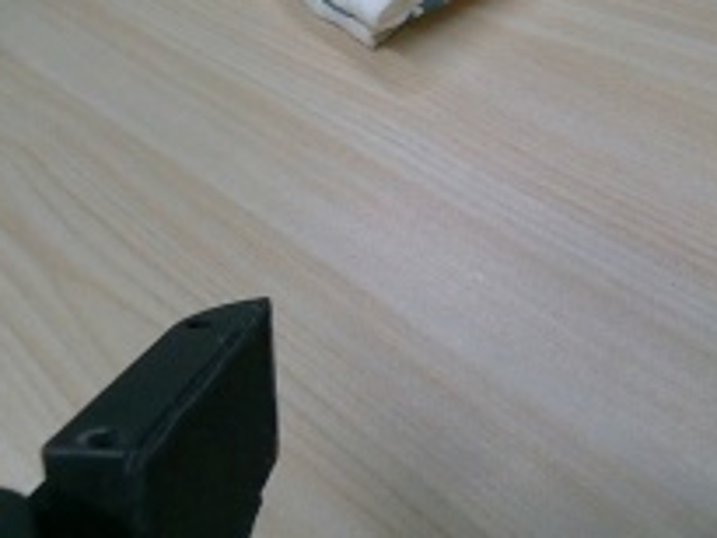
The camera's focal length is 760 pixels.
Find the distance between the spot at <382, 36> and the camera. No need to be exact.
Approx. 20 cm.
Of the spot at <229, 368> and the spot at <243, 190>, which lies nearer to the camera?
The spot at <229, 368>.
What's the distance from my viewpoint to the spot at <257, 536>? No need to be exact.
Approx. 13 cm.
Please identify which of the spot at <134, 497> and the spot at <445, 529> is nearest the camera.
The spot at <134, 497>.
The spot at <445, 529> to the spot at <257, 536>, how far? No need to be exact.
Approx. 3 cm.
